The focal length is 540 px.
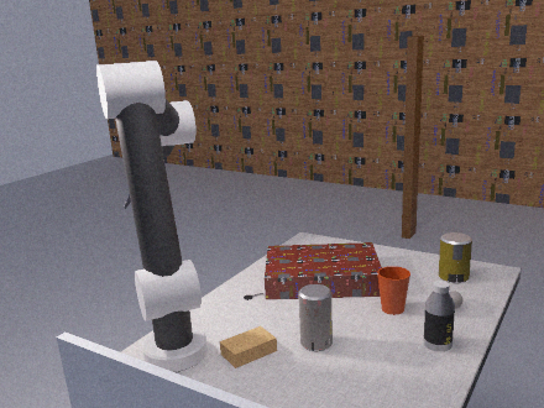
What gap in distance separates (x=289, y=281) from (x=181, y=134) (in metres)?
0.430

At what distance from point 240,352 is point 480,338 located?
1.608 feet

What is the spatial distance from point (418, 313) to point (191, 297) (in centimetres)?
52.1

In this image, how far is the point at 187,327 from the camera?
3.444ft

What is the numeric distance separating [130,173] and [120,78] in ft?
0.566

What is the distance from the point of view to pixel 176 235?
1031 mm

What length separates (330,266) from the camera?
1321 millimetres

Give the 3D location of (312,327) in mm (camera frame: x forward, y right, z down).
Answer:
(1054, 79, 243)

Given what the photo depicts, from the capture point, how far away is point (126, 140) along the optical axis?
998 millimetres

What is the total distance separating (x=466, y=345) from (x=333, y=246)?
46.8 centimetres

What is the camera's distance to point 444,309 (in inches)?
40.30

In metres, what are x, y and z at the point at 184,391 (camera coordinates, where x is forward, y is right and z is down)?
(0.824, -0.136, 0.291)

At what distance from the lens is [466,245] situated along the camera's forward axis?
1.296 metres

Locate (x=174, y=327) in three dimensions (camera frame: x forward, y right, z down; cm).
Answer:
(102.9, -18.8, 23.8)

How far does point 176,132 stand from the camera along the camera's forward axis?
1238mm

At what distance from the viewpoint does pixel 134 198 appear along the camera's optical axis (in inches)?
39.67

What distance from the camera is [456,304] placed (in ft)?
3.907

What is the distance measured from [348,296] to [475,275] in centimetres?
34.7
